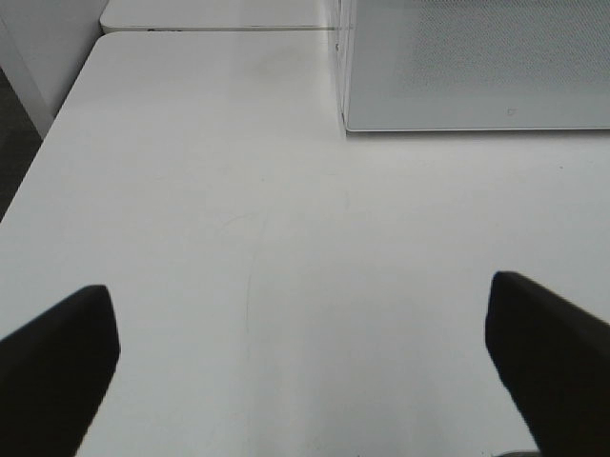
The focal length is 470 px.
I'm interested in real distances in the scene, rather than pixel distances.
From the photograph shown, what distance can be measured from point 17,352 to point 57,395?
0.047ft

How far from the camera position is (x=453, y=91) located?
1.631ft

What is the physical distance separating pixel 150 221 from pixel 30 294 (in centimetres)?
12.1

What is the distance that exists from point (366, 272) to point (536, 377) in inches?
12.97

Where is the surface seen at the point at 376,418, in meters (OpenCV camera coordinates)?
(0.054, 0.155, 0.348)

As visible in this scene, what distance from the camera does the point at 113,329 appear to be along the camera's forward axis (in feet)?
0.40

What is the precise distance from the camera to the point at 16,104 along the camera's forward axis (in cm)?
61.4

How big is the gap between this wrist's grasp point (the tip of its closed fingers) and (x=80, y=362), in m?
0.05

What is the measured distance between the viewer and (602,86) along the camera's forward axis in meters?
0.49

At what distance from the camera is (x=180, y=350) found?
384 millimetres

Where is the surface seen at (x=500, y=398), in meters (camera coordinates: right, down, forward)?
(0.149, 0.144, 0.357)

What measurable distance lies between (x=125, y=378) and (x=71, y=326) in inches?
12.01

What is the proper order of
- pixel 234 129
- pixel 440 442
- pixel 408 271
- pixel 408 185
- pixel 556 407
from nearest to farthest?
pixel 556 407, pixel 440 442, pixel 408 271, pixel 408 185, pixel 234 129

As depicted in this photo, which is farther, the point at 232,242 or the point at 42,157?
the point at 42,157

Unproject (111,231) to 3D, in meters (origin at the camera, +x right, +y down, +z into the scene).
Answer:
(-0.189, 0.024, 0.465)

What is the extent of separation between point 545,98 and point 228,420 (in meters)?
0.44

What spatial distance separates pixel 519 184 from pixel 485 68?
0.414ft

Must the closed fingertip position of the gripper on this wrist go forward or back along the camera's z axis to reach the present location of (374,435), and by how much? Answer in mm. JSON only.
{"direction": "forward", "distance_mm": 220}

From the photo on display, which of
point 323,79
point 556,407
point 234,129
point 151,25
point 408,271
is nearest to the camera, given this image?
point 556,407

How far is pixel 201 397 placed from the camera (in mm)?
360

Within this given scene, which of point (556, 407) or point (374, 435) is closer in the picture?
point (556, 407)

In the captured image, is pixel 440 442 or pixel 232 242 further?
pixel 232 242

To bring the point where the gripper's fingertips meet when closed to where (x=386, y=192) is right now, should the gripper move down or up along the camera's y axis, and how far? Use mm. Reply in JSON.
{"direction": "up", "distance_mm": 47}

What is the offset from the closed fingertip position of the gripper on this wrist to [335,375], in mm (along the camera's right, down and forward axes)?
(26, 100, 249)

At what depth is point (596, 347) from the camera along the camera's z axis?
0.272ft

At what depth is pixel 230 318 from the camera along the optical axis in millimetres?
402

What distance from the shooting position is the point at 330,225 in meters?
0.47
